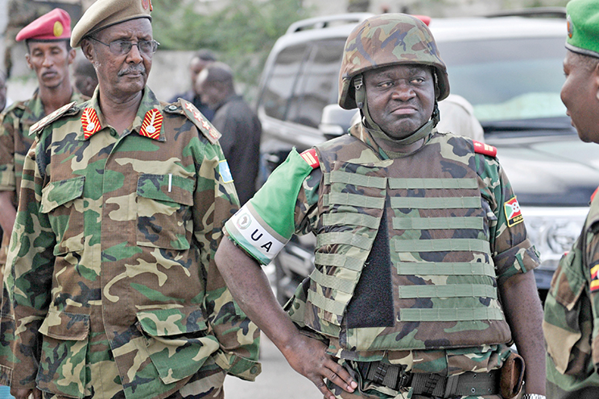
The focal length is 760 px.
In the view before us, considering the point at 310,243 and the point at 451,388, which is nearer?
the point at 451,388

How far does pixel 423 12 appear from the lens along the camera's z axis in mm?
21040

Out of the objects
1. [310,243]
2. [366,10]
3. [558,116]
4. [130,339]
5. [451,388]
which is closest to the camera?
[451,388]

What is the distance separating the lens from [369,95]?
243cm

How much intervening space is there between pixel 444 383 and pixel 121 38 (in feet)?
5.60

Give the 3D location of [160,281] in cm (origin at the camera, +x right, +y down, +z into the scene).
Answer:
(-50, 29, 274)

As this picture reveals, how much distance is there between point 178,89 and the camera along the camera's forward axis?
16.0 meters

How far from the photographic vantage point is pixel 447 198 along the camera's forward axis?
2.34 metres

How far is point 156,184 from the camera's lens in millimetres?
2776

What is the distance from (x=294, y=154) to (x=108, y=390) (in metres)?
1.08

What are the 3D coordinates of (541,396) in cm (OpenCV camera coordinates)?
(74, 61, 232)

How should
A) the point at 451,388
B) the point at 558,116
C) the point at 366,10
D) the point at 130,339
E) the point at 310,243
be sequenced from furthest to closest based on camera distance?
the point at 366,10
the point at 310,243
the point at 558,116
the point at 130,339
the point at 451,388

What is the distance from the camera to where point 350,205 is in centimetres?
234

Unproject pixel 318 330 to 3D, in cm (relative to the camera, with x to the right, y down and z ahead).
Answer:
(6, 40, 235)

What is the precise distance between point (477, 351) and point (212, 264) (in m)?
1.07

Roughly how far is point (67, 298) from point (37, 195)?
42 cm

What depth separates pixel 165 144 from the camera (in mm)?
2859

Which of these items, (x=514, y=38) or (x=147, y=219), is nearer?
(x=147, y=219)

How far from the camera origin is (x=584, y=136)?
5.83 ft

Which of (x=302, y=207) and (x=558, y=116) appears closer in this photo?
(x=302, y=207)

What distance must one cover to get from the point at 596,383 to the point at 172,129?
1813 mm

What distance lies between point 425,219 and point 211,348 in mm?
965

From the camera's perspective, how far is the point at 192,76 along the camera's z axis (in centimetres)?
845
